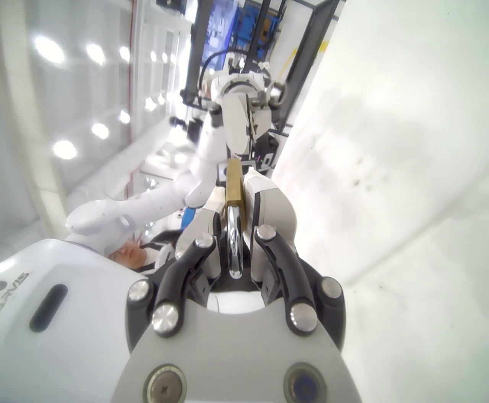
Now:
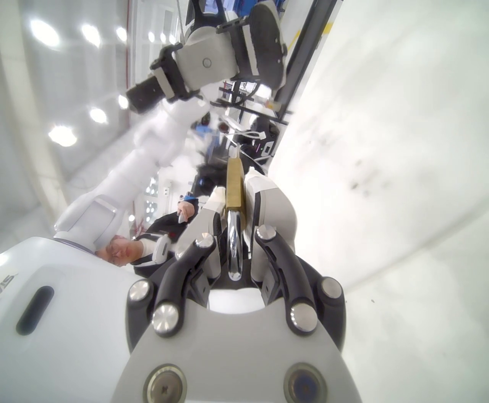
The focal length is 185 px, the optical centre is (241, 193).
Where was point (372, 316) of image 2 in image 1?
[381, 301]
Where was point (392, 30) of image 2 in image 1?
[383, 44]
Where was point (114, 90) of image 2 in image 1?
[116, 106]
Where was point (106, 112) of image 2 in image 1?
[108, 127]
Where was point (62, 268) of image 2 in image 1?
[75, 268]
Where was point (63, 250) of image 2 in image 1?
[75, 251]
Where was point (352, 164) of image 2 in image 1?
[353, 163]
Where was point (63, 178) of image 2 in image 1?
[63, 191]
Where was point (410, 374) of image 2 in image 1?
[423, 351]
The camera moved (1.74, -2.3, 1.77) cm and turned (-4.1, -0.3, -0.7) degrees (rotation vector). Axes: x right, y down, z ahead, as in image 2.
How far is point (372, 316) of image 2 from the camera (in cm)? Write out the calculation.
Same point in image 1: (381, 301)
Lens distortion: too large to triangulate
Estimated depth ≈ 18.9 cm
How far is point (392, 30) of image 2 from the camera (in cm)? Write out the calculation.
Same point in image 1: (383, 44)
Lens distortion: too large to triangulate
Estimated depth ≈ 23.3 cm
